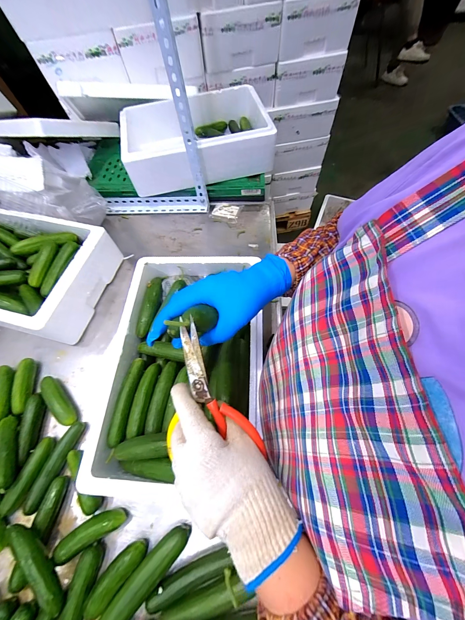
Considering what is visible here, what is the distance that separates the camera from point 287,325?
0.287 meters

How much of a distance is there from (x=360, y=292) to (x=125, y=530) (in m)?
0.543

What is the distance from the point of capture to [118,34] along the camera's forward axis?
69.1 cm

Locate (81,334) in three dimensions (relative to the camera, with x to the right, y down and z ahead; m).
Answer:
(-0.362, 0.055, 0.588)

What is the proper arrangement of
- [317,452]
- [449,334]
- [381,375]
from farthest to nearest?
[317,452] → [381,375] → [449,334]

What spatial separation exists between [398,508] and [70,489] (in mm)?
551

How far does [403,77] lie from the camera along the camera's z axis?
1.747 m

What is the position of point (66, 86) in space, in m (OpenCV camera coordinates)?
(-0.465, -0.628, 0.653)

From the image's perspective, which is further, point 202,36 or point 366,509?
point 202,36

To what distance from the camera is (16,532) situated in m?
0.401

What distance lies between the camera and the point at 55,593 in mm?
381

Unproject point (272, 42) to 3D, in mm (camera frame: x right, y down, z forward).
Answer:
(126, -852, 736)

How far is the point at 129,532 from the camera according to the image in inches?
17.21

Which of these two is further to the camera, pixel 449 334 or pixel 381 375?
pixel 381 375

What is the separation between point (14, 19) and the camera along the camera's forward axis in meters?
0.645

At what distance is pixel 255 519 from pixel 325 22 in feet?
3.839

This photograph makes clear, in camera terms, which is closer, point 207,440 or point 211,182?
point 207,440

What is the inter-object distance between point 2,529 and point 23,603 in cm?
11.1

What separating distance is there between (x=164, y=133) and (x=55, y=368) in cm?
75.0

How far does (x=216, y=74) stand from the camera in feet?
2.657

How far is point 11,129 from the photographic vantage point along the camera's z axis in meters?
0.621

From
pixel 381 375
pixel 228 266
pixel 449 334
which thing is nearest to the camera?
pixel 449 334

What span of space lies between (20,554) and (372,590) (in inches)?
19.46
